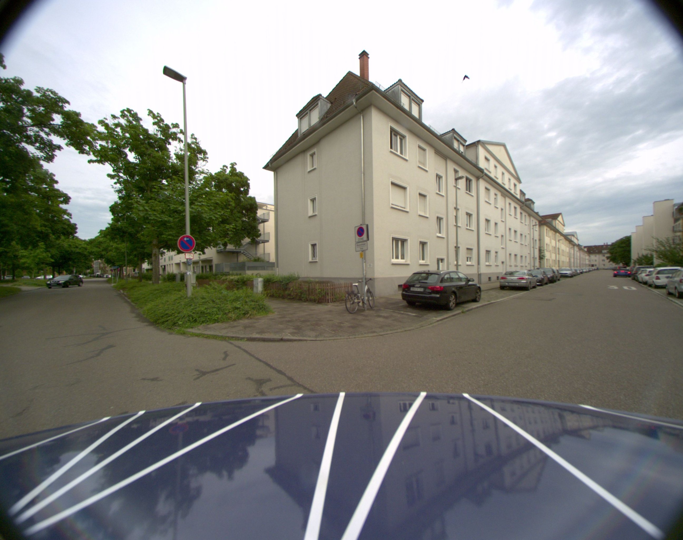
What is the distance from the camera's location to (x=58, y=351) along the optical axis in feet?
17.8

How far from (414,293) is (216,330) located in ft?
21.4

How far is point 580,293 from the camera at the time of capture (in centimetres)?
1528

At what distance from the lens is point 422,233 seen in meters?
15.2

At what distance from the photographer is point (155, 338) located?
6.43 metres

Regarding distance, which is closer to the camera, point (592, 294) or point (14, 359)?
point (14, 359)

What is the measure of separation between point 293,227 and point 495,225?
20668 mm

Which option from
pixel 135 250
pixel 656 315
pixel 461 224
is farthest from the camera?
pixel 135 250

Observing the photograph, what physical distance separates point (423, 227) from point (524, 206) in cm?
2682

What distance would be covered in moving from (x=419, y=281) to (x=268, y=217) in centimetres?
3174

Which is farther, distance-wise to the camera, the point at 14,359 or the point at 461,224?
the point at 461,224

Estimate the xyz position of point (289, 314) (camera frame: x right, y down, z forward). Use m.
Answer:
(-1.96, 1.55, 8.82)

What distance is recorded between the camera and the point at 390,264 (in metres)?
13.0

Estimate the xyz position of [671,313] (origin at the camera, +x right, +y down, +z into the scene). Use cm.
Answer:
(1226, 154, 895)

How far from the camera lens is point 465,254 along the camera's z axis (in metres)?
20.0

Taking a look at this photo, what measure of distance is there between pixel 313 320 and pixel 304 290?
3.45 meters

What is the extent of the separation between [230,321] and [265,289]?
6550 mm

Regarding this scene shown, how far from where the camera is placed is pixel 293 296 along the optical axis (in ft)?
38.7

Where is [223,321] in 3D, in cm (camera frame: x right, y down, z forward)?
(-365, 149, 731)

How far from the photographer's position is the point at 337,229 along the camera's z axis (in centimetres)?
1409

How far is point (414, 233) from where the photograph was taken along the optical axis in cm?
1460

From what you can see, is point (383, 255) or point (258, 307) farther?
point (383, 255)

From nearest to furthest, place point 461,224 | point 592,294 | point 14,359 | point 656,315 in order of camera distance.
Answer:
1. point 14,359
2. point 656,315
3. point 592,294
4. point 461,224
